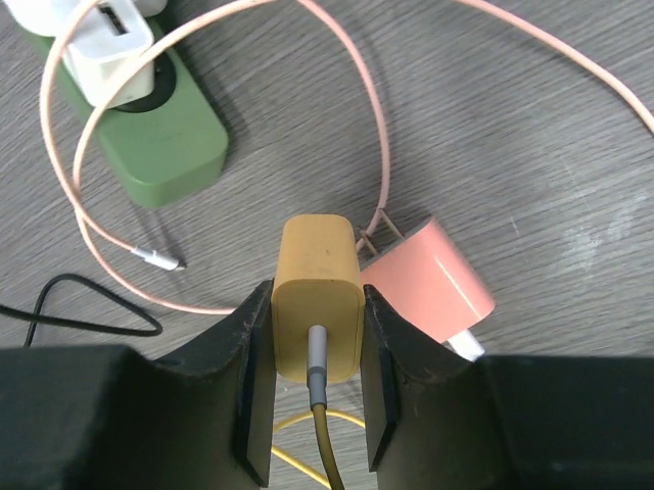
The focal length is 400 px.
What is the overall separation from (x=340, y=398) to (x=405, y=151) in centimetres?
12.8

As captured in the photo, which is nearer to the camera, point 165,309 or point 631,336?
point 631,336

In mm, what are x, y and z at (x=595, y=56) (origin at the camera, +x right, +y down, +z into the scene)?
(98, -69, 145)

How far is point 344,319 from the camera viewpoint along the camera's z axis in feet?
0.396

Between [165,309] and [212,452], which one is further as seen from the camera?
[165,309]

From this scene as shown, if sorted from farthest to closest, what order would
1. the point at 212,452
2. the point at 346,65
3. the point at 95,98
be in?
1. the point at 346,65
2. the point at 95,98
3. the point at 212,452

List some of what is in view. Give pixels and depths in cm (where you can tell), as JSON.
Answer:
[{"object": "pink adapter", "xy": [427, 281], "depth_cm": 15.4}, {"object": "yellow plug block", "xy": [317, 296], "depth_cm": 11.7}, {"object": "yellow cable", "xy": [326, 449]}]

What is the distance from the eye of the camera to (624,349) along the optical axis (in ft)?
0.535

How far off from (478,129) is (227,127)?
0.115 metres

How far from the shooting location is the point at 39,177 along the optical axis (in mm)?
236

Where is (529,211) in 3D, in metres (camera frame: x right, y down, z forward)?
(0.082, -0.013, 0.163)

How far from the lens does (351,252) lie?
129mm

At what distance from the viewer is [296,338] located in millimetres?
123

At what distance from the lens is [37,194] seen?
24.0 centimetres

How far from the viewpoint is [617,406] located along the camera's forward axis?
3.1 centimetres

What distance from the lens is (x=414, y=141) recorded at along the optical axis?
17.0 cm

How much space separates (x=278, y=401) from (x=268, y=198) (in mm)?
112

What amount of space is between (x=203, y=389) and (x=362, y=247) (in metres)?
0.135
